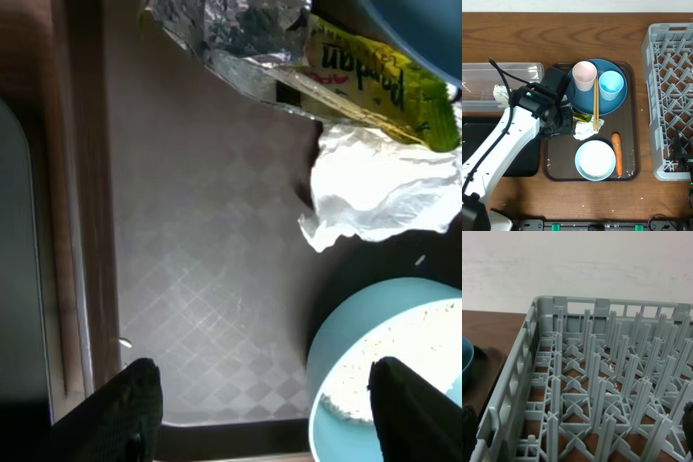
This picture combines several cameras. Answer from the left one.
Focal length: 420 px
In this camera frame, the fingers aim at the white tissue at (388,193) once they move up.
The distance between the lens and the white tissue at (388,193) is 174 mm.
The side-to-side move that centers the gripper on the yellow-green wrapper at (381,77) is 48 mm right.
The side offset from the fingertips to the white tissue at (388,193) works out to 53 mm right.
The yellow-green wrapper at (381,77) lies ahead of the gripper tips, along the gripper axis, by 106 mm.
